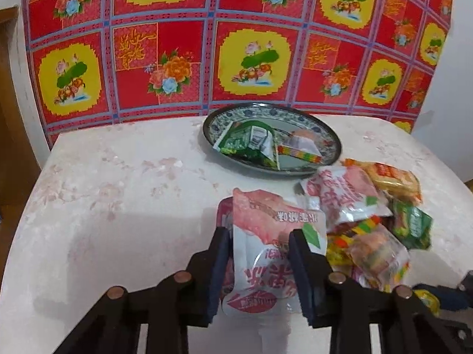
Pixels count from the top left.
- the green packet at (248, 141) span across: 43 millimeters.
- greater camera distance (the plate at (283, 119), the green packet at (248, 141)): The plate.
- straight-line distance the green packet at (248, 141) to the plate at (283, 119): 138 millimeters.
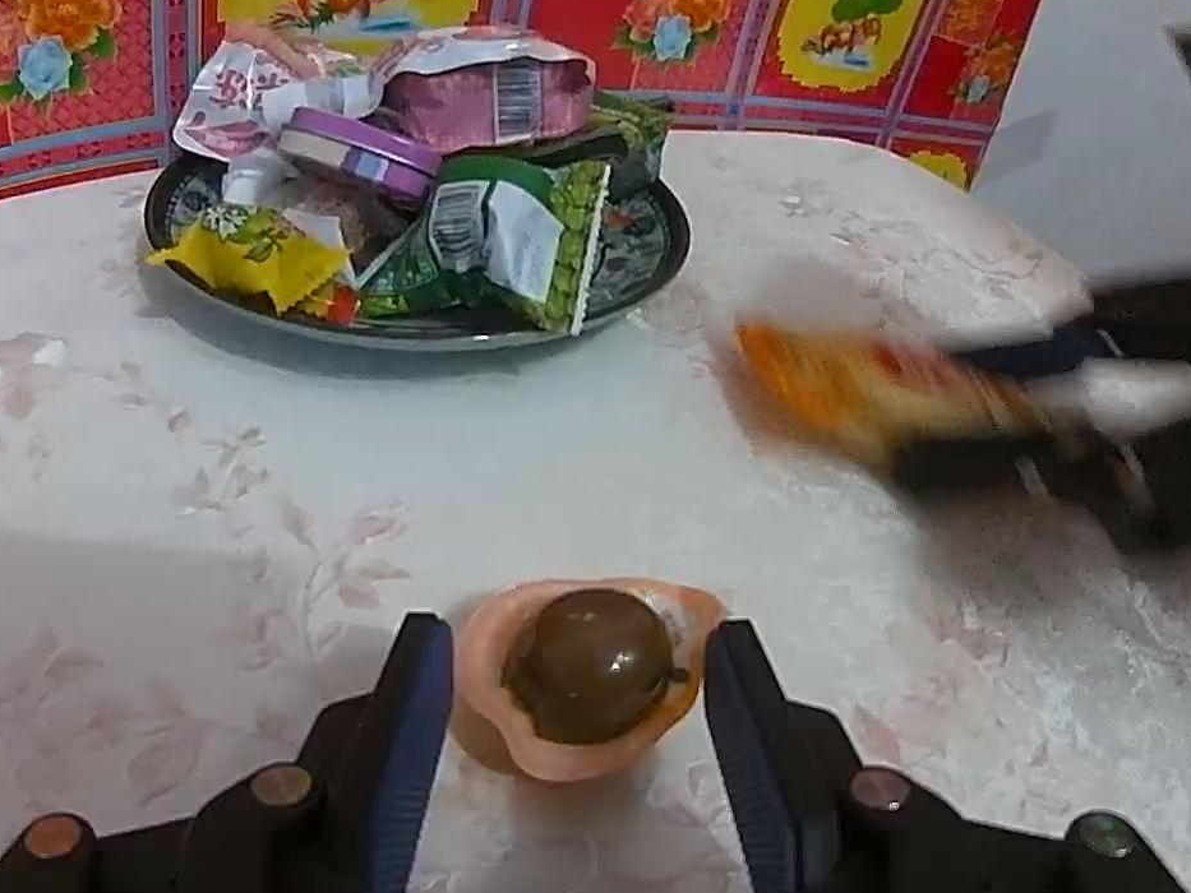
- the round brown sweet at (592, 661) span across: 26 millimeters.
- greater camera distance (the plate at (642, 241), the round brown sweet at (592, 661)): The plate.
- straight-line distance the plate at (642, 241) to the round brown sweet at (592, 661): 160 millimeters.
